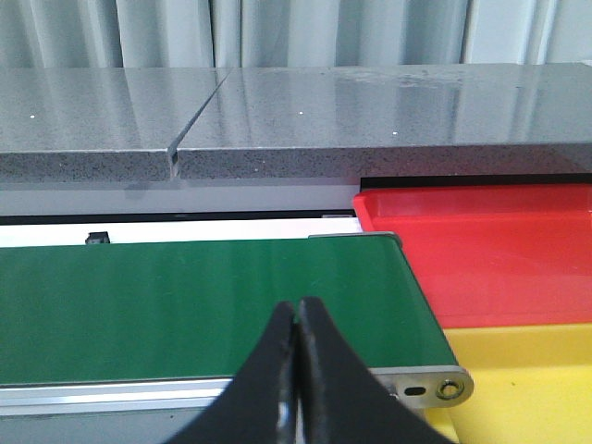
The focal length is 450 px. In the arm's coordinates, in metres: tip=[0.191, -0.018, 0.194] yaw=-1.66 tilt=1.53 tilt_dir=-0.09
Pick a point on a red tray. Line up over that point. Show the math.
Red tray: pixel (498, 254)
Spot straight below the gripper: below the picture
Error right in the picture ≈ 0.213 m
Error up in the picture ≈ 0.335 m
Picture right, in the arm's axes = (cos(yaw), sin(yaw)) = (cos(-1.66), sin(-1.66)) = (-0.089, -0.996)
Picture up, in the arm's axes = (-sin(yaw), cos(yaw)) = (0.996, -0.089)
Move = error right × picture right + error up × picture up = 0.213 × (-0.089, -0.996) + 0.335 × (0.996, -0.089) = (0.315, -0.242) m
Target = tip + move = (0.191, -0.018) + (0.315, -0.242) = (0.506, -0.260) m
Length of the move = √(0.315² + (-0.242)²) = 0.397 m
Lined up to begin with (within 0.02 m)? 0.397 ≥ 0.02, so no
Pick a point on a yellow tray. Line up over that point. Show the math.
Yellow tray: pixel (531, 372)
Spot straight below the gripper: below the picture
Error right in the picture ≈ 0.172 m
Error up in the picture ≈ 0.170 m
Picture right, in the arm's axes = (cos(yaw), sin(yaw)) = (cos(-1.66), sin(-1.66)) = (-0.089, -0.996)
Picture up, in the arm's axes = (-sin(yaw), cos(yaw)) = (0.996, -0.089)
Move = error right × picture right + error up × picture up = 0.172 × (-0.089, -0.996) + 0.170 × (0.996, -0.089) = (0.154, -0.186) m
Target = tip + move = (0.191, -0.018) + (0.154, -0.186) = (0.345, -0.204) m
Length of the move = √(0.154² + (-0.186)²) = 0.241 m
Lined up to begin with (within 0.02 m)? 0.241 ≥ 0.02, so no
